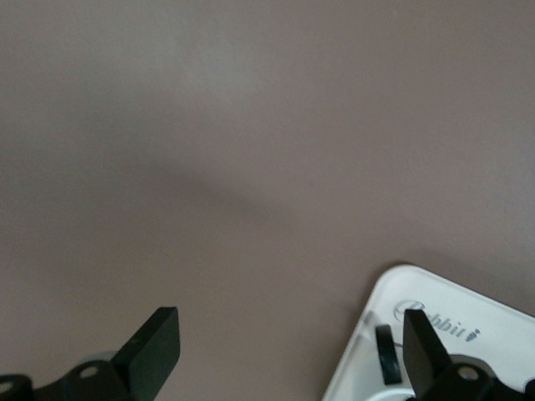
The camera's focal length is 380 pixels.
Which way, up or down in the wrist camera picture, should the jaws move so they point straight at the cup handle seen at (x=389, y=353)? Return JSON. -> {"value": "down"}
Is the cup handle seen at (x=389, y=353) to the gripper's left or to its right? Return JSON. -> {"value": "right"}
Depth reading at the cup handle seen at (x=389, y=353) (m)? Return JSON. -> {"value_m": 0.327}
